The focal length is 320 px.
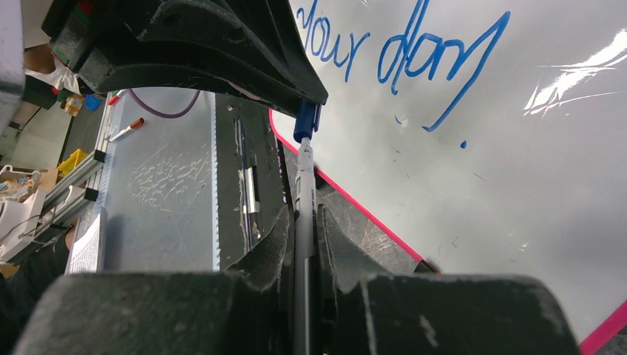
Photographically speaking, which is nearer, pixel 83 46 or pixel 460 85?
pixel 83 46

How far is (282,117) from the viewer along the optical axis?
0.37 meters

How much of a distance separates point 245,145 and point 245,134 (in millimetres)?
18

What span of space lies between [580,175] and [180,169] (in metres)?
0.53

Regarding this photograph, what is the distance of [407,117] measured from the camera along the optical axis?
0.729 ft

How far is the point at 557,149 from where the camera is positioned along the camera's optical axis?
153mm

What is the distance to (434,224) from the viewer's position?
224 millimetres

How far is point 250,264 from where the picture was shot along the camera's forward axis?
0.08 metres

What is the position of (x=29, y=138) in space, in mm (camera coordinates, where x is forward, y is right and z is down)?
(4065, -3624, -512)

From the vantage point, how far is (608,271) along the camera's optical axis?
5.81 inches

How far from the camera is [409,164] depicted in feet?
0.76

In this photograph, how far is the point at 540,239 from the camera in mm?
169

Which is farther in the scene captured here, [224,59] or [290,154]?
[290,154]

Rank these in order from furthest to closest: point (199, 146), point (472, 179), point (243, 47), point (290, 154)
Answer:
point (199, 146) > point (290, 154) > point (472, 179) > point (243, 47)

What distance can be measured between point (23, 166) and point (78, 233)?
175.87 inches

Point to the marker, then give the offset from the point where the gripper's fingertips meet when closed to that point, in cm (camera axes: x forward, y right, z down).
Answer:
(304, 214), offset (-2.3, -0.1, -0.2)

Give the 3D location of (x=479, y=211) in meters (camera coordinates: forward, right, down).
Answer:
(0.194, 0.102, 0.020)

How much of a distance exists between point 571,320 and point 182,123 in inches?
23.86
